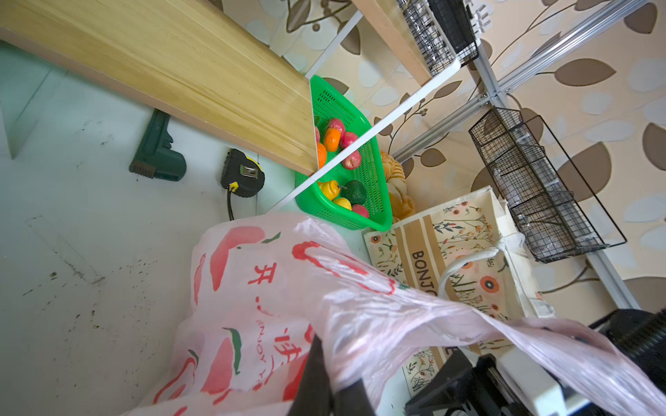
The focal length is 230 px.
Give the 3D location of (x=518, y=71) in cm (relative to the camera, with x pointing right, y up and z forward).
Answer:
(55.5, 38.3, 69.3)

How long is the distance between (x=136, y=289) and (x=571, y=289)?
0.86m

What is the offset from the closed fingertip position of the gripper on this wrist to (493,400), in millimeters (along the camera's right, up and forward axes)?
(142, -107, 109)

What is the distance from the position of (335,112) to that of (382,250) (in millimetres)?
395

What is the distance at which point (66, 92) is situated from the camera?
0.30 m

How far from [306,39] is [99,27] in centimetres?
43.0

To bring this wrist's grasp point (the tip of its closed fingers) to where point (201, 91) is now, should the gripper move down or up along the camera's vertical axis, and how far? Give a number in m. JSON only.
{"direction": "up", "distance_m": 0.166}

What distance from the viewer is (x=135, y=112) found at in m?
0.35

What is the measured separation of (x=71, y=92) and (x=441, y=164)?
3.027ft

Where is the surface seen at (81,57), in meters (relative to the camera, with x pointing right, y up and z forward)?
(-0.194, 0.109, 0.179)

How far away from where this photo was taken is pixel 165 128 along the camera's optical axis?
1.152ft

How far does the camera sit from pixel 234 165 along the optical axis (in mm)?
396

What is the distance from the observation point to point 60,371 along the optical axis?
0.698 ft

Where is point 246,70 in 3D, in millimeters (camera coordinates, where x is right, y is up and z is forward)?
(-114, 172, 309)

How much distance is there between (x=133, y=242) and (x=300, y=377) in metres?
0.29

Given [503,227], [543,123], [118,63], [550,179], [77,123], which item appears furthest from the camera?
[543,123]

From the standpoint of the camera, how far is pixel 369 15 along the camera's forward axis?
0.17 metres

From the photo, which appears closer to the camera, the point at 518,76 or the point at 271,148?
the point at 271,148

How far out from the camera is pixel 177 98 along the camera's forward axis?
22.2 cm

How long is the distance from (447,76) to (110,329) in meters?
0.42

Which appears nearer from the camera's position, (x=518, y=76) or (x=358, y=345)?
(x=358, y=345)

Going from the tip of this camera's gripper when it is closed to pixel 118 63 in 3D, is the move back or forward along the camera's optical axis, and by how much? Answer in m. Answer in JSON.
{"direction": "forward", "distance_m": 0.102}

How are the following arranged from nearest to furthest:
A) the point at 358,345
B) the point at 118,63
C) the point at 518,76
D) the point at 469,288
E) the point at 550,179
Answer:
the point at 358,345
the point at 118,63
the point at 469,288
the point at 550,179
the point at 518,76

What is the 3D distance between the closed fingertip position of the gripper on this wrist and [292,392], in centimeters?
3.7

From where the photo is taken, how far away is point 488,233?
1.432 ft

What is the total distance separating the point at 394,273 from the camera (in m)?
0.57

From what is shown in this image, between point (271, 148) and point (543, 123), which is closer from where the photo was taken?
point (271, 148)
